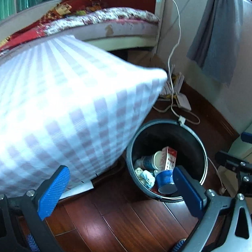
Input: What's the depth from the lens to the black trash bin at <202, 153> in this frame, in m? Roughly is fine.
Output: About 0.31 m.
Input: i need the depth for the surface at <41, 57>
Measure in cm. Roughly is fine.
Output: About 22 cm.
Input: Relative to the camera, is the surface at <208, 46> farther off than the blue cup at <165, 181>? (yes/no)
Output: Yes.
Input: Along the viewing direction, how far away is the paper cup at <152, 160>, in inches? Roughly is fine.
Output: About 16 in.
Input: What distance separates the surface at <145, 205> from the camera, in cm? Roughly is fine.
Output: About 42 cm.
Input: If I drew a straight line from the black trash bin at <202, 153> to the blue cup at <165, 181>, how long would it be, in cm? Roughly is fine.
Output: About 14 cm.
